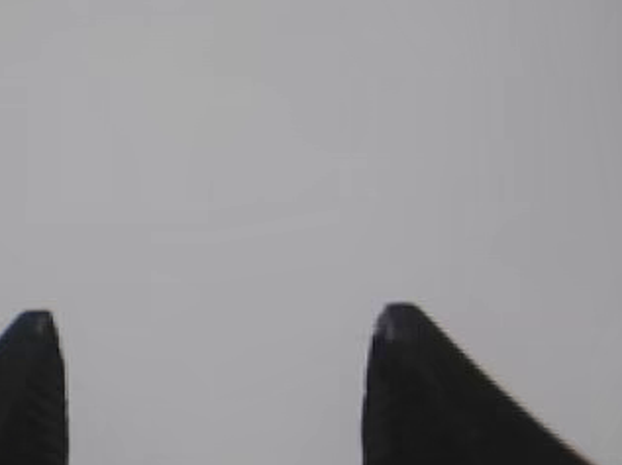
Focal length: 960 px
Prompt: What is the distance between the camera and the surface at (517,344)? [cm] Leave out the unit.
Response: 36.4

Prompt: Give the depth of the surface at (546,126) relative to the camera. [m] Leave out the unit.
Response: 0.414

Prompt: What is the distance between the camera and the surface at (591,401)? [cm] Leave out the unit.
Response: 35.3

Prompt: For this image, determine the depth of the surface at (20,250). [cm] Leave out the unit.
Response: 38.5

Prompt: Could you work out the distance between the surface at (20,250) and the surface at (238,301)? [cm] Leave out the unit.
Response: 9.3

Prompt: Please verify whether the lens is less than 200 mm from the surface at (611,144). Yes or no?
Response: no

